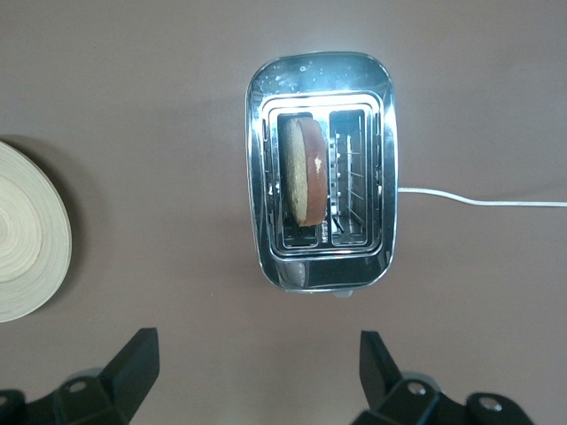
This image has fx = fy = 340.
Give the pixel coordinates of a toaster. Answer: column 320, row 75
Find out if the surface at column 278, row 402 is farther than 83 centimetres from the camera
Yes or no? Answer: No
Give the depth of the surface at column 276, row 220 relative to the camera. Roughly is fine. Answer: Around 36 centimetres
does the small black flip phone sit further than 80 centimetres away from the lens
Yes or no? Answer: Not in frame
